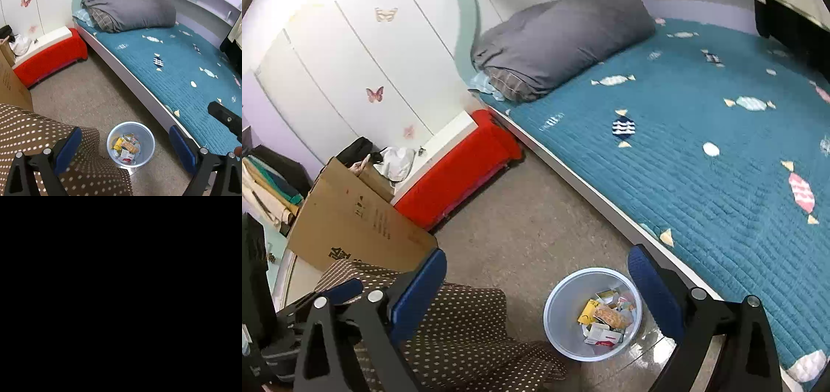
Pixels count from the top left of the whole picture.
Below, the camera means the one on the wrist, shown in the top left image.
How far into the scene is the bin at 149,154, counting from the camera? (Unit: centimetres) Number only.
53.3
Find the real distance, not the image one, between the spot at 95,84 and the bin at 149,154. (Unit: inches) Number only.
30.3
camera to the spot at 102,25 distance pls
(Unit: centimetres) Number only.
69.9
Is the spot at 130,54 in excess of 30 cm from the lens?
Yes
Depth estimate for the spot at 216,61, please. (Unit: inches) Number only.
28.6
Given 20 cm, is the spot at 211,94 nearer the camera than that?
No
